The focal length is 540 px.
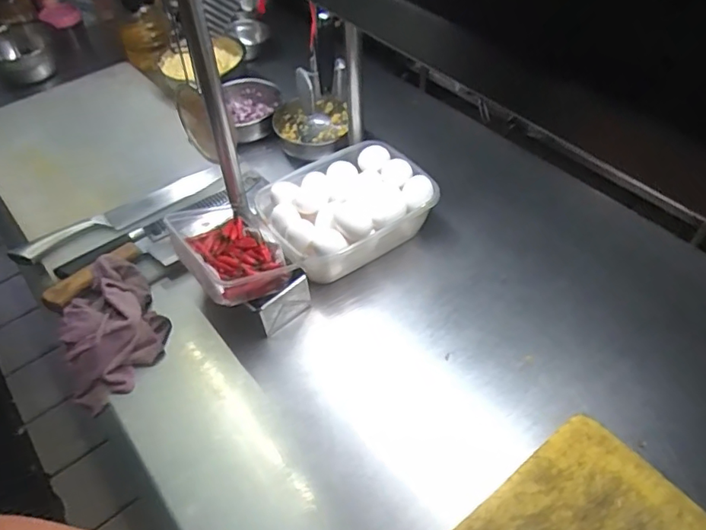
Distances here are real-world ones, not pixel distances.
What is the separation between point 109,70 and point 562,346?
3.364ft

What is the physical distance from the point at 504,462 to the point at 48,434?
1469 millimetres

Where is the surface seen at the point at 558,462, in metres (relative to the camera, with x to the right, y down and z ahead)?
(0.215, 0.207, 0.563)

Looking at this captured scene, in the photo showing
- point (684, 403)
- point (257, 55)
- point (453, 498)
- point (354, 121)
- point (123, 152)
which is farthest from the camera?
point (257, 55)

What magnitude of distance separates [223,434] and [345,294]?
0.24 meters

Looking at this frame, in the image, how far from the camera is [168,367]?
67.6cm

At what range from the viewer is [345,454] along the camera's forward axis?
0.59m

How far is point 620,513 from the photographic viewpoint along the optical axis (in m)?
0.53

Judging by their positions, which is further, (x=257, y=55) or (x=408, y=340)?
(x=257, y=55)

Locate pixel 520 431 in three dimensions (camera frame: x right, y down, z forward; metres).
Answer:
(0.189, 0.188, 0.607)

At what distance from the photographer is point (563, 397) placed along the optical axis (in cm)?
63.5

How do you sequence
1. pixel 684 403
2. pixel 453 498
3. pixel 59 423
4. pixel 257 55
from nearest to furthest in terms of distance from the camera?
pixel 453 498 < pixel 684 403 < pixel 257 55 < pixel 59 423

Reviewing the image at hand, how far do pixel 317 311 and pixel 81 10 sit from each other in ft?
3.36

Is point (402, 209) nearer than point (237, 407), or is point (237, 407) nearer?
point (237, 407)

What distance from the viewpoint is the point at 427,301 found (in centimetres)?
73.0

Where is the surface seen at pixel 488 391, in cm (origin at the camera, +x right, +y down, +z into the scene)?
(16.1, 15.1, 63.9)

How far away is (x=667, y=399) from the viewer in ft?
2.07

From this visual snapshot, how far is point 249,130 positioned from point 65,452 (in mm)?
1154

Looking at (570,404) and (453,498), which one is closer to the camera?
(453,498)

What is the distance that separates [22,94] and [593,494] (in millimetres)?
1239

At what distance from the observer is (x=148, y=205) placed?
2.804 ft

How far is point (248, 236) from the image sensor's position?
0.71m

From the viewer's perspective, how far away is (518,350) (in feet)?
2.22
